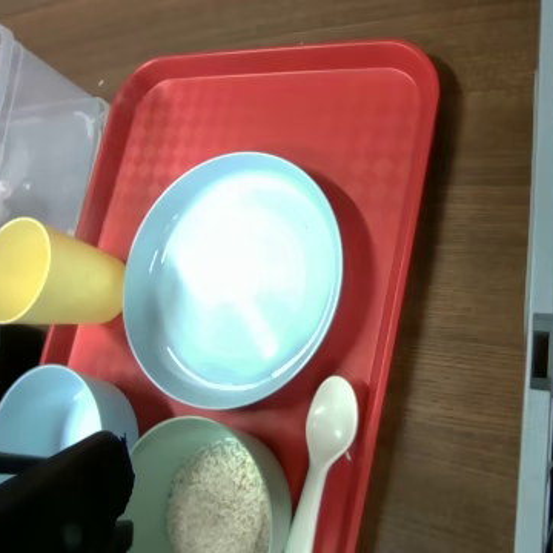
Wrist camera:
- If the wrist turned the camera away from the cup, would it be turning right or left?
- Right.
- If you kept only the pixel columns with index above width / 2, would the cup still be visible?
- No.
